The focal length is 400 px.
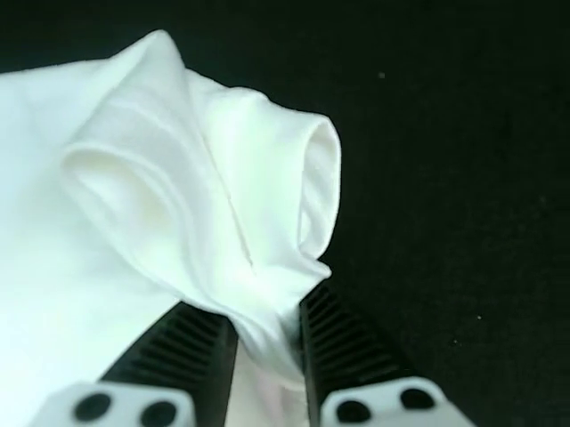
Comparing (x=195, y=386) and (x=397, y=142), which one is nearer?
(x=195, y=386)

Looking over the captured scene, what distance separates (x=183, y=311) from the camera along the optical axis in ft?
0.337

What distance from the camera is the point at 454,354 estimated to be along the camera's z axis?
0.144 metres

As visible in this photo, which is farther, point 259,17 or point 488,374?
point 488,374

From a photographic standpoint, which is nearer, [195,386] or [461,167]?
[195,386]

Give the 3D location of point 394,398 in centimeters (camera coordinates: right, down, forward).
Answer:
(2.2, 3.6, 7.7)

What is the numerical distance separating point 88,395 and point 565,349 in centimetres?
14.8

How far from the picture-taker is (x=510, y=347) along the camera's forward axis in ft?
0.460

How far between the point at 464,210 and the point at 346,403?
7.2 cm

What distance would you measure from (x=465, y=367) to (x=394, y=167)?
3.20 inches

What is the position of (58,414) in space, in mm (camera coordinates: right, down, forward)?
(-40, 37, 72)

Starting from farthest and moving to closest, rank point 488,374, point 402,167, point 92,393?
point 488,374, point 402,167, point 92,393

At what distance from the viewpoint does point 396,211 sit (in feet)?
0.408

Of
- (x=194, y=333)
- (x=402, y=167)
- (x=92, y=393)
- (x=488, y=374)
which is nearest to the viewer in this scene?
(x=92, y=393)

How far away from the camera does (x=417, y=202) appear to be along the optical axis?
0.401 feet

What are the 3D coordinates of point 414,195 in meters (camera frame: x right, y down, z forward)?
(0.040, -0.004, 0.121)

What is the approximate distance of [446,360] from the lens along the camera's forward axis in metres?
0.145

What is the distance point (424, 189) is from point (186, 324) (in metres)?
0.077

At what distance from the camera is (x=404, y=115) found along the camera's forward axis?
0.369ft

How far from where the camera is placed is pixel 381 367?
0.087 metres

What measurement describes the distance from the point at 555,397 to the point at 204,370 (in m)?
0.135

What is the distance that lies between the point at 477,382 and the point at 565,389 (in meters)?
0.031

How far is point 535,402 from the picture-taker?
5.86 inches
